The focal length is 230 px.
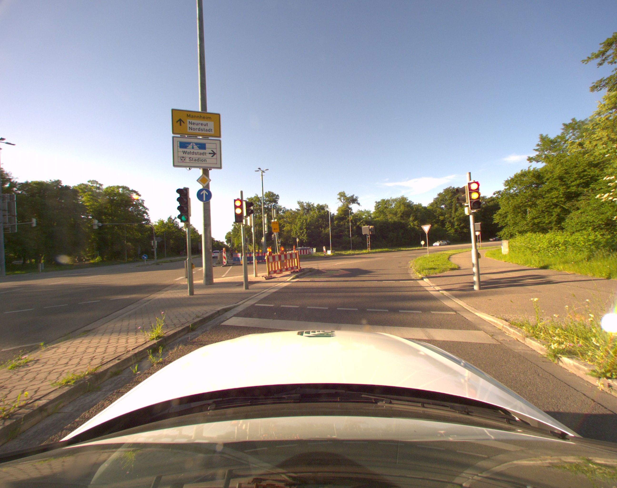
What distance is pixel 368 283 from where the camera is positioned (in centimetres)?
872

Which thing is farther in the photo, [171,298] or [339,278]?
[339,278]

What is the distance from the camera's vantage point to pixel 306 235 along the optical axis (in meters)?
54.4

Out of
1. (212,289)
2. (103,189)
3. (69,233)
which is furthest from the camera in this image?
(103,189)

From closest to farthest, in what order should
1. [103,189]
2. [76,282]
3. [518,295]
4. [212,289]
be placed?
[518,295] → [212,289] → [76,282] → [103,189]

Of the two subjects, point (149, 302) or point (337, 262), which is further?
point (337, 262)

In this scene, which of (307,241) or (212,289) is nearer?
(212,289)

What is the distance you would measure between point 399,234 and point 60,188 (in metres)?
81.6

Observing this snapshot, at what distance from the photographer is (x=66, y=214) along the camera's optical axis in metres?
44.4

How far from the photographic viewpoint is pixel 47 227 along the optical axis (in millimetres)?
42111

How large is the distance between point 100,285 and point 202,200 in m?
7.31

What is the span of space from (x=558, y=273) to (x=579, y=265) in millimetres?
767

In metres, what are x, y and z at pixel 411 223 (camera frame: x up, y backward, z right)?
(6.03, -72.93, 31.30)

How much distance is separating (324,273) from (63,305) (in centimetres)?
947

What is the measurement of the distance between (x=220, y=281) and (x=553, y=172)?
2847cm

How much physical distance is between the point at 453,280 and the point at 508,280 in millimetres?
1583

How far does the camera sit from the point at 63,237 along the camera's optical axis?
44.0 meters

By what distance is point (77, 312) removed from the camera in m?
6.02

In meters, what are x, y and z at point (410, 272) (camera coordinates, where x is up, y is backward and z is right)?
(-1.47, -11.59, 4.91)

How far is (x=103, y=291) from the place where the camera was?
9.40m

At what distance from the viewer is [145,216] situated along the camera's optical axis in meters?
75.1

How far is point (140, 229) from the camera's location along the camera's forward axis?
68.0 metres

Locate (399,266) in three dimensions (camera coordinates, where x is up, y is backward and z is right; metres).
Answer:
(-1.47, -14.15, 5.31)
